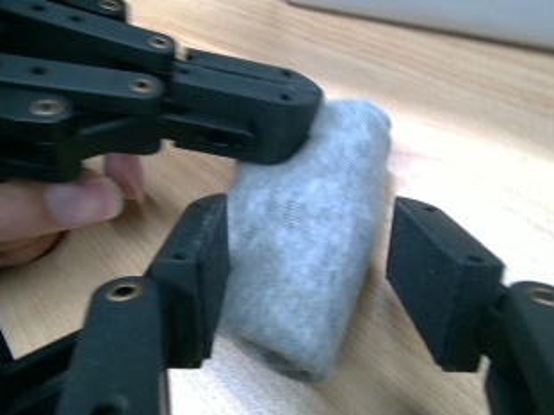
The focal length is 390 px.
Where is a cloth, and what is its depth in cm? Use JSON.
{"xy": [319, 205], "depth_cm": 9.1}
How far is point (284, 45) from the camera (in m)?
0.19
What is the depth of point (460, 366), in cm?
7.0
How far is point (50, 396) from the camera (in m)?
0.06
